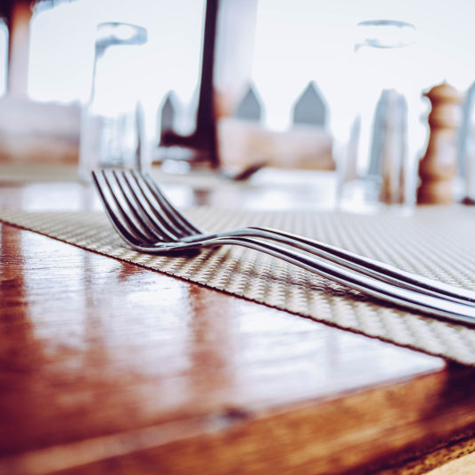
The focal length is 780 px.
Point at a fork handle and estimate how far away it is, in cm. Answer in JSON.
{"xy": [405, 277], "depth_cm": 26.3}
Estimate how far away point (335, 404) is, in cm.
21.0
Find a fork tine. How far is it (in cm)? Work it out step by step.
Position in the image: (115, 207)
Edges: (94, 171), (136, 245)
Apparent span = √((136 - 94)² + (245 - 171)²) = 85 px
Real span ≈ 3.6 cm
Depth = focal length × real span / apparent span = 780 × 3.6 / 85 = 33.0 cm
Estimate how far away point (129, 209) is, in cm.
33.5
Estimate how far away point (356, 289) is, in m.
0.259
